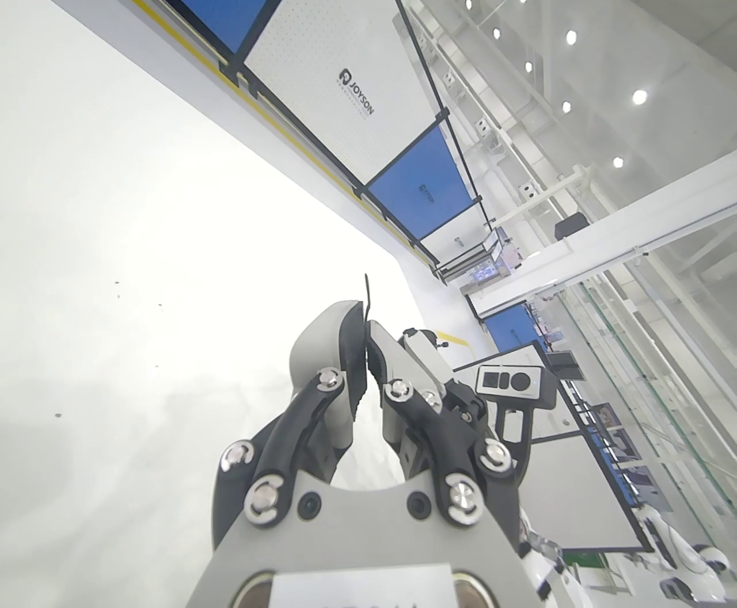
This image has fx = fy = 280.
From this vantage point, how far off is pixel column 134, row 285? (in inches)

Depth: 7.5 inches.

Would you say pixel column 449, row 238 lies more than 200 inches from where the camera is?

No.

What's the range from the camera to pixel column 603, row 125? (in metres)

About 3.523 metres from the camera.

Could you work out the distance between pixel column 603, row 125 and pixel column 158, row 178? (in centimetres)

That's roughly 547.5 centimetres.

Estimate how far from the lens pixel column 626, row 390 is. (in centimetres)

397.7 centimetres or so.

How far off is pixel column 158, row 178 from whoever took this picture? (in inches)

That's 9.6 inches.

